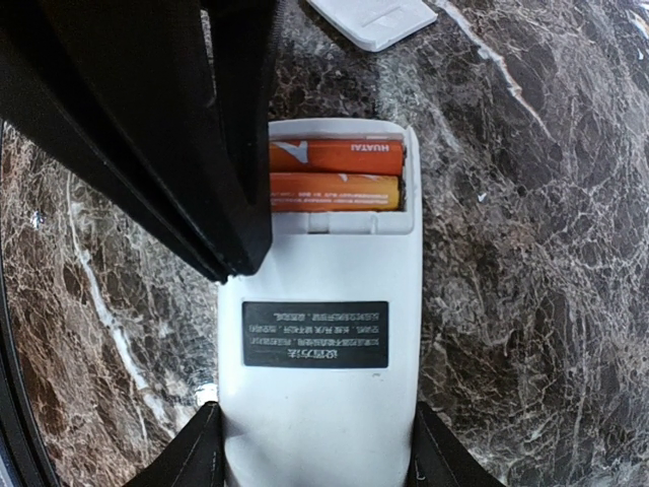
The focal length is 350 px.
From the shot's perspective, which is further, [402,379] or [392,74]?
[392,74]

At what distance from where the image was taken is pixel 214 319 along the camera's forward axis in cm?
10.7

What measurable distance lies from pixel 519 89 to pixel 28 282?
215mm

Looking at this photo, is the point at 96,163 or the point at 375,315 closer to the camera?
the point at 96,163

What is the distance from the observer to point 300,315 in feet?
0.275

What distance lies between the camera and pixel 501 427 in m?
0.091

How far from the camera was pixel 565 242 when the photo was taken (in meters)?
0.092

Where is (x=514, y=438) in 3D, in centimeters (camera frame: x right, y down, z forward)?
(6.6, 6.5, 9.0)

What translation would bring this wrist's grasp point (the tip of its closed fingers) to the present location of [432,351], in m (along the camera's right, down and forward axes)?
(0.035, -0.020, 0.003)

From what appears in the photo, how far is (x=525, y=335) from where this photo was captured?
93 mm

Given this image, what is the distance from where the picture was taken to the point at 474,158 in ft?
0.323

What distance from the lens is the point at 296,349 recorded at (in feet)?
0.273

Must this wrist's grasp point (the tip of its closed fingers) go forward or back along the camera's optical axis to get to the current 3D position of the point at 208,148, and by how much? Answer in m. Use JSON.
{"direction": "back", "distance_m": 0.044}

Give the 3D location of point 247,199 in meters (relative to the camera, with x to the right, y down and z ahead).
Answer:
(-0.014, -0.009, 0.072)

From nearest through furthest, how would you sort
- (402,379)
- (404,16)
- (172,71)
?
(172,71), (402,379), (404,16)

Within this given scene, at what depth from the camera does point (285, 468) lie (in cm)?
8.1

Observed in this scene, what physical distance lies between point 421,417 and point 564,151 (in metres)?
0.096

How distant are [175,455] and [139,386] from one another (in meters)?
0.056

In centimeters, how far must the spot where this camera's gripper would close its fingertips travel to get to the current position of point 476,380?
5.0

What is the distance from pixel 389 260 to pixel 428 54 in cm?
7.4

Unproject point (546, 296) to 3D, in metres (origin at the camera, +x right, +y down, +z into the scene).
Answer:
(0.073, 0.017, 0.092)

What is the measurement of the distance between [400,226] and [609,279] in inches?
3.19

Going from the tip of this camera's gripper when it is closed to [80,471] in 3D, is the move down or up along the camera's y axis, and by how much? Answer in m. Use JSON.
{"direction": "down", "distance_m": 0.054}

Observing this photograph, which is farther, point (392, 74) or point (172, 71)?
point (392, 74)

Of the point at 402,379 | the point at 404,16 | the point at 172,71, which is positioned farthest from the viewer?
the point at 404,16

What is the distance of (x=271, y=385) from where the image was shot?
8.3cm

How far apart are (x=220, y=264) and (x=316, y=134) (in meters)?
0.043
